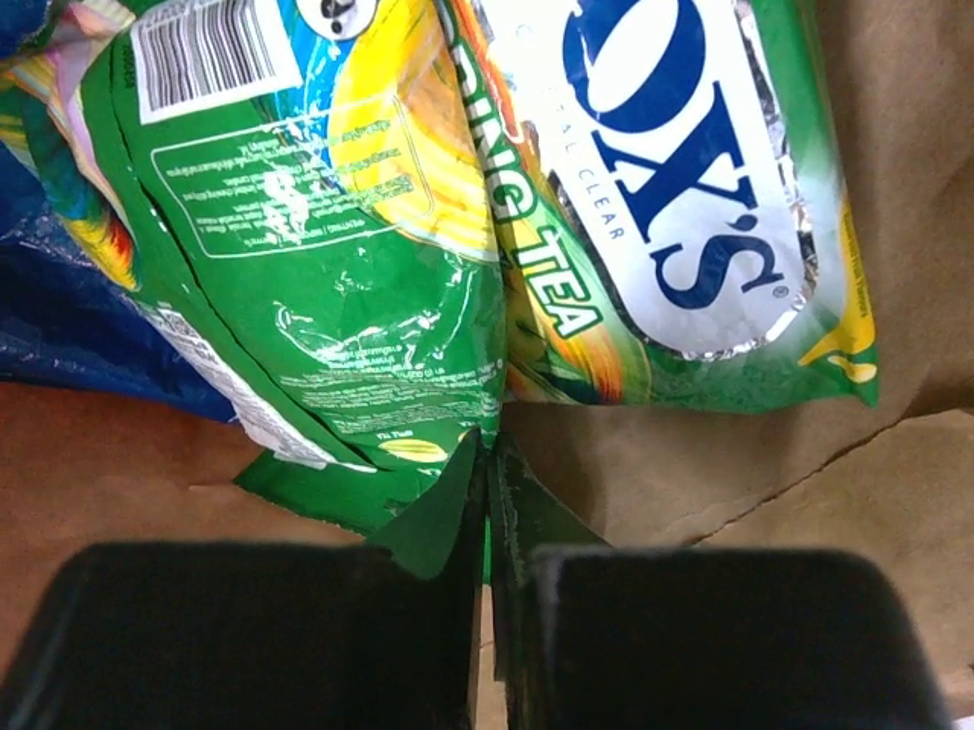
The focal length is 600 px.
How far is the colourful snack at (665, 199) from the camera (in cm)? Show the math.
True size ≈ 5.4 cm
Edges: (498, 231), (837, 168)
Size in pixels = √((837 − 498)² + (231 − 168)²) = 345 px
Depth = focal length × true size / size in pixels = 600 × 5.4 / 345 = 9.4 cm
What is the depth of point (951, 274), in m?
0.108
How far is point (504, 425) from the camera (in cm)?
17.6
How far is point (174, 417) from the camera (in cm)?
22.0
